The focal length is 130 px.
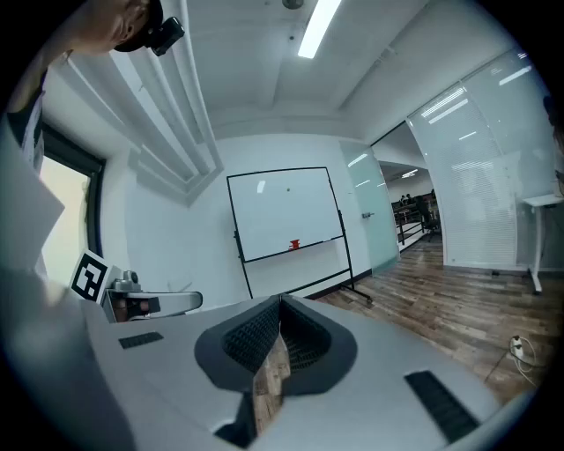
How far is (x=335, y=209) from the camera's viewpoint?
1.540 meters

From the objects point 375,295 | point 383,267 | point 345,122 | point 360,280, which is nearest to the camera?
point 375,295

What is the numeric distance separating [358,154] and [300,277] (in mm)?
2269

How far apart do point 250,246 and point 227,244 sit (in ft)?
1.419

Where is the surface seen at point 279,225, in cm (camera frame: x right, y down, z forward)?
(-1.5, -4.4, 137.8)

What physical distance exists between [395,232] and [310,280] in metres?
1.891

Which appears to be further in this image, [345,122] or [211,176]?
[345,122]

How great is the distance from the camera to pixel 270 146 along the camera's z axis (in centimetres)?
170.3

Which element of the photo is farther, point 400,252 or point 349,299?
point 400,252

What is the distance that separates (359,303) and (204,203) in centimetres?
221.8

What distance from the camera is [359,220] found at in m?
1.975

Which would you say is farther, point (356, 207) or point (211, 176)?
point (356, 207)

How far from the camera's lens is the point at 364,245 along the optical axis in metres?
1.987

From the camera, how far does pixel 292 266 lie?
1722mm

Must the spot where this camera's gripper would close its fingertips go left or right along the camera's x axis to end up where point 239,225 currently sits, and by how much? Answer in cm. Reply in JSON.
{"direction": "left", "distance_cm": 40.8}

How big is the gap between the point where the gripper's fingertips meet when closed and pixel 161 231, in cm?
135.2

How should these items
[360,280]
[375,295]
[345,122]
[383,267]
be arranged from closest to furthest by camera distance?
1. [375,295]
2. [360,280]
3. [383,267]
4. [345,122]

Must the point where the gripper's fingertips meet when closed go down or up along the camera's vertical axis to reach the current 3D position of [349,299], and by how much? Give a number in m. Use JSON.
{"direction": "down", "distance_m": 0.821}

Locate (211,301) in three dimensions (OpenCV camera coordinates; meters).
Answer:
(-0.894, 0.935, 1.489)

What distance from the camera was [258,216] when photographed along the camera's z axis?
4.363 feet

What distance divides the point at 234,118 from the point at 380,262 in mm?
3415

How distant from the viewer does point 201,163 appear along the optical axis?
1384mm

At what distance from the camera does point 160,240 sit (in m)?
0.925

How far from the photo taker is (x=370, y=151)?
2046 mm

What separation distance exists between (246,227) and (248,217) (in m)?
0.109

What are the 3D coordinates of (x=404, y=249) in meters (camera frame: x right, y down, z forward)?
(2.786, 0.463, 2.382)

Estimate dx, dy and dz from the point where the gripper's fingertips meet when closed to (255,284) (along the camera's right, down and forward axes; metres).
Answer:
(-0.326, 0.645, 1.509)
